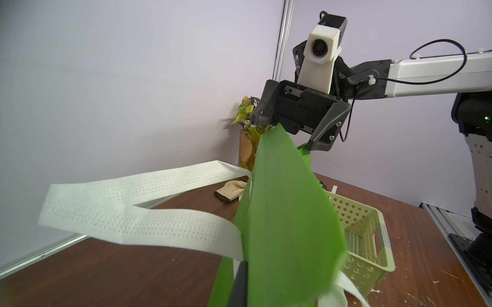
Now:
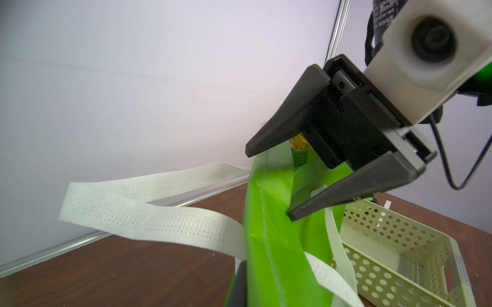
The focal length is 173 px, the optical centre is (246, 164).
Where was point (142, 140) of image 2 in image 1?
[77, 144]
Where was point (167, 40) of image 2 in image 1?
[100, 29]
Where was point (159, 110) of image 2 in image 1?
[96, 110]
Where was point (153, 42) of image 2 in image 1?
[80, 30]
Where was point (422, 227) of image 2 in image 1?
[359, 205]
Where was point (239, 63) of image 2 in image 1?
[190, 60]
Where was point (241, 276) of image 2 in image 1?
on the gripper
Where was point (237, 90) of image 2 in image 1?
[191, 87]
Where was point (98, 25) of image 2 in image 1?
out of view
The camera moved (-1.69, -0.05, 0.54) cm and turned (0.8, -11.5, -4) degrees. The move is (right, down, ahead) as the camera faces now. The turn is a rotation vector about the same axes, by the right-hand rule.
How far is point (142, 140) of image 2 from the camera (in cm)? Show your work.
In image 1: (77, 144)
Lens distortion: small
Without the rotation = (77, 144) rotated by (-0.8, 11.5, 4) degrees = (136, 140)
Parallax in x = 136 − 142 = -6 px, too small to triangulate
Estimated depth ≈ 38.0 cm
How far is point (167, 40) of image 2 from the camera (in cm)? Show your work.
In image 1: (100, 29)
Lens distortion: small, but non-square pixels can throw off triangulation
Estimated depth ≈ 35.1 cm
